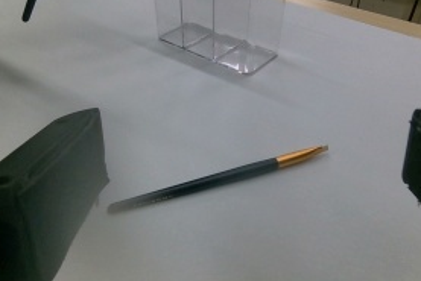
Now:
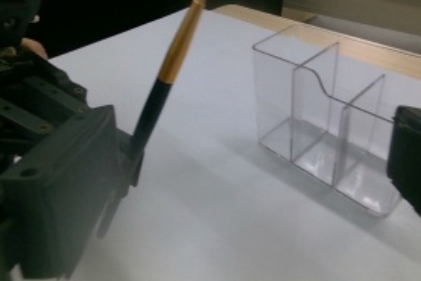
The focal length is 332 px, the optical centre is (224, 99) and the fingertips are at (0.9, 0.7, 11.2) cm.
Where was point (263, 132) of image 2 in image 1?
[163, 33]
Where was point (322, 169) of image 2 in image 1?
[206, 48]
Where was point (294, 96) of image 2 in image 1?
out of view
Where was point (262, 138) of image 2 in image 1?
[161, 36]
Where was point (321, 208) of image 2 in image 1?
[202, 73]
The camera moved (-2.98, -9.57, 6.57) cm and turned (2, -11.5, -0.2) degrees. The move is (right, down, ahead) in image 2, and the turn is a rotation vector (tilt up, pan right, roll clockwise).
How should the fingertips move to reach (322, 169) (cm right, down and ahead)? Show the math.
Same point in image 1: (206, 48)
Lens distortion: small
Without the rotation = (206, 48) rotated by (-2, 11.5, 0.2) degrees = (273, 59)
Disparity in y = 59 - 169 = -110 px
Pixels from centre = 59 - 99 = -40 px
Depth = (focal length × move down - pixels from centre × move ahead) / disparity = (332 × (-9.57) - (-40) × 6.57) / (-110) = (-3177.24 - (-262.8)) / (-110) = -2914.44 / (-110) = 26.5 cm
Right of the camera = (x - centre x) × depth / focal length = (322 - 224) × 26.5 / 332 = 7.8 cm
Down from the camera = (y - centre y) × depth / focal length = (169 - 99) × 26.5 / 332 = 5.6 cm
Offset = (right, down, depth) - fingertips = (7.8, 5.6, 26.5) - (0.9, 0.7, 11.2) = (6.9, 4.9, 15.3) cm
If I closed now, would that point be between the fingertips? no
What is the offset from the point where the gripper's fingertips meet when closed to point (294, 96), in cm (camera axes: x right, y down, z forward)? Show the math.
Same point in image 1: out of view, so can't triangulate
Depth ≈ 24.6 cm
Right of the camera = (x - centre x) × depth / focal length = (294 - 224) × 24.6 / 332 = 5.2 cm
Down from the camera = (y - centre y) × depth / focal length = (96 - 99) × 24.6 / 332 = -0.2 cm
Offset = (right, down, depth) - fingertips = (5.2, -0.2, 24.6) - (0.9, 0.7, 11.2) = (4.3, -0.9, 13.4) cm
If I closed now, would that point be between the fingertips? no
